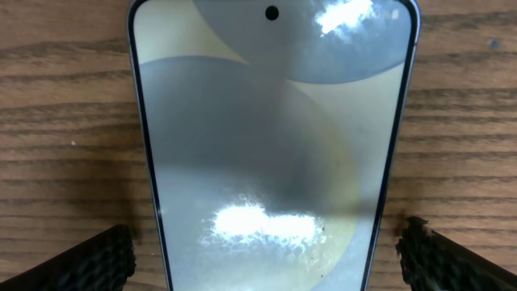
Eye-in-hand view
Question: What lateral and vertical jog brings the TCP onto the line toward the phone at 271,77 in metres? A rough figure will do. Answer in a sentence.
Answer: You point straight at the phone at 271,77 after moving 0.00 m right and 0.06 m up.

